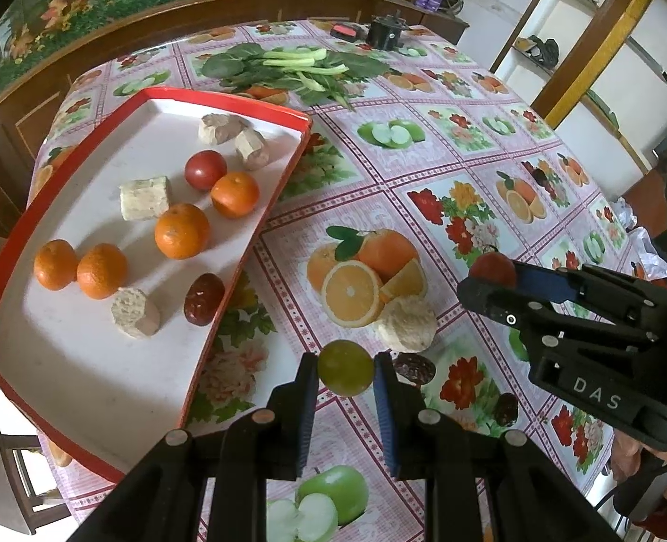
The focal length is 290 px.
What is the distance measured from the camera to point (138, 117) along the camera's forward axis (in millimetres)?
220

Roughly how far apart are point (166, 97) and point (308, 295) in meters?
0.255

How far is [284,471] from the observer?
0.197 ft

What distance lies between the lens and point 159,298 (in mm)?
158

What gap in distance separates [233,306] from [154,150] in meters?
0.170

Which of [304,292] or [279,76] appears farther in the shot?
[279,76]

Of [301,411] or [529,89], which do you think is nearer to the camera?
[301,411]

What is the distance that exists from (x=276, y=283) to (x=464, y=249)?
158 millimetres

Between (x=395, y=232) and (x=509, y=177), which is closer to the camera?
(x=395, y=232)

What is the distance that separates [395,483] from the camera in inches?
5.61

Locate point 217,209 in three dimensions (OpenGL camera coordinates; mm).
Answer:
(-80, 43, -186)

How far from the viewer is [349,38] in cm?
40.6

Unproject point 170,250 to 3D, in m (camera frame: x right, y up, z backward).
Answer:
(-0.098, 0.013, -0.154)

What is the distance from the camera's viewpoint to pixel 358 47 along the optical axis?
40.6 cm

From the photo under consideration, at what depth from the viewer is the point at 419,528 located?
0.127 meters

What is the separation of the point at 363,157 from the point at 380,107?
0.106m

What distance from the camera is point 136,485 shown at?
0.041 metres
